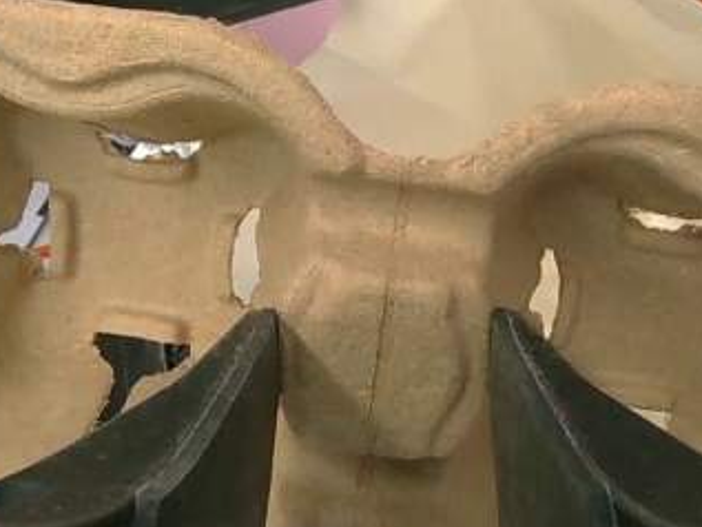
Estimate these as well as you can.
A string stretched from the spot at (357,178) to the pulp cup carrier at (351,187) would measure 0.2 centimetres.
Along the camera's viewing axis, the spot at (479,7) is 25.7 centimetres out.
The spot at (470,346) and the spot at (472,401) sit about 1.0 centimetres from each other.
A string stretched from the spot at (32,235) to the spot at (530,29) would measure 15.3 centimetres.
